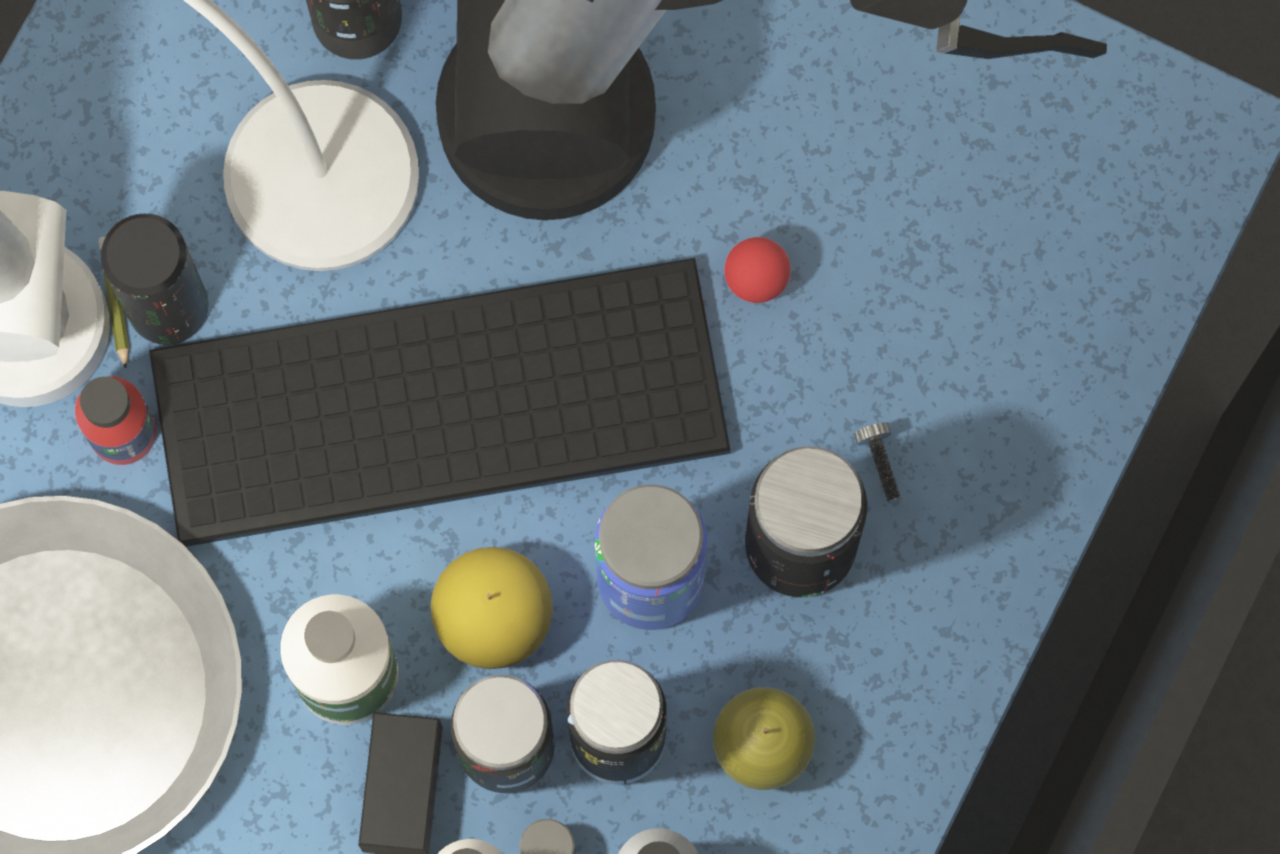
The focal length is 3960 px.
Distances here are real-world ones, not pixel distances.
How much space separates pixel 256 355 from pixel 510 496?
0.614 feet

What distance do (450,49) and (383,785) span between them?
496 mm

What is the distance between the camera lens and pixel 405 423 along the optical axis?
2.536m

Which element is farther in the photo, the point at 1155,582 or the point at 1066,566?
the point at 1155,582

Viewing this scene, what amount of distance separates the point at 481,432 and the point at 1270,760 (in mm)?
1057

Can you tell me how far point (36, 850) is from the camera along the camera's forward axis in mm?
2474

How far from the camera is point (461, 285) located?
257.4 cm

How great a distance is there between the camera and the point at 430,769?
246.2 cm

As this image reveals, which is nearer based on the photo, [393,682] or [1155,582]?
[393,682]

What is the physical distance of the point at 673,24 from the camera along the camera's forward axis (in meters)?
2.613

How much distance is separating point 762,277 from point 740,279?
15mm

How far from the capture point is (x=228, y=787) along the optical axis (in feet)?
8.209

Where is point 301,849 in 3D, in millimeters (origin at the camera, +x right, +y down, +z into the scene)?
(-213, 266, 2493)

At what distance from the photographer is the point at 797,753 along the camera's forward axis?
2.456m

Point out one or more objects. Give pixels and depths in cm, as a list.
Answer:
- bottle (115, 420): 246.1 cm

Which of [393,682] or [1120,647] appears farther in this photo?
[1120,647]

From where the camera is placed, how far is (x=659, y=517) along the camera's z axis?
2.388 metres

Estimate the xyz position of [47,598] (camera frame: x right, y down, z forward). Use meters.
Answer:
(-0.378, 0.109, 2.525)
